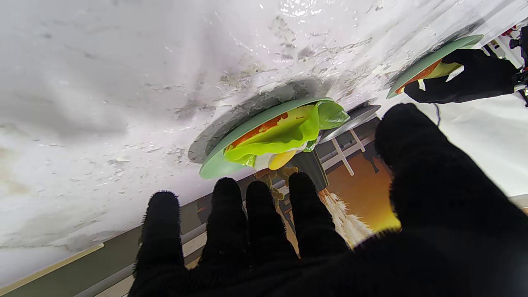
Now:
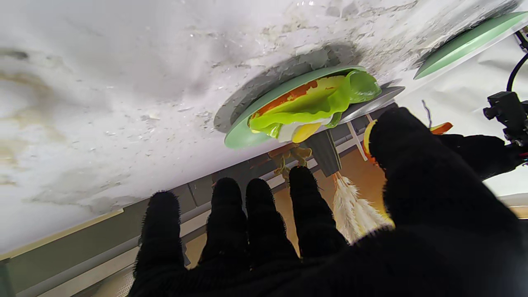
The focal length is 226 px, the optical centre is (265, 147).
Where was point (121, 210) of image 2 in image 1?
[101, 245]
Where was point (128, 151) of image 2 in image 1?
[99, 192]
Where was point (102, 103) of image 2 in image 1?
[63, 155]
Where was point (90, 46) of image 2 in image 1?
[43, 111]
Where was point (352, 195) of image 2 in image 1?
[341, 211]
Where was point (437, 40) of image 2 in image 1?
[402, 64]
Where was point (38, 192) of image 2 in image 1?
[5, 240]
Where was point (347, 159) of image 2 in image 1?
[333, 175]
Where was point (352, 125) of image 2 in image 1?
[337, 141]
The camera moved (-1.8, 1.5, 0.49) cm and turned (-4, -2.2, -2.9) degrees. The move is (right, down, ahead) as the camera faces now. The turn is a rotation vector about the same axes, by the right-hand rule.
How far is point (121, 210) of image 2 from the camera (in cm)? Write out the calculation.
In image 1: (101, 245)
Lens distortion: small
Without the rotation = (101, 245) rotated by (4, 2.2, 2.9) degrees = (114, 217)
Disparity in x = 114 − 121 = -7 px, too small to triangulate
Depth ≈ 45.2 cm
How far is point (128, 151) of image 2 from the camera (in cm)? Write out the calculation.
In image 1: (99, 192)
Lens distortion: small
Without the rotation = (99, 192) rotated by (4, 2.2, 2.9) degrees = (112, 167)
Disparity in x = 112 − 128 = -16 px
Pixels from centre = 112 − 265 = -153 px
Depth = (focal length × move right − pixels from centre × move ahead) / disparity = (226 × (-1.8) − (-153) × 0.49) / (-16) = (-406.8 − (-74.97)) / (-16) = -331.83 / (-16) = 20.7 cm
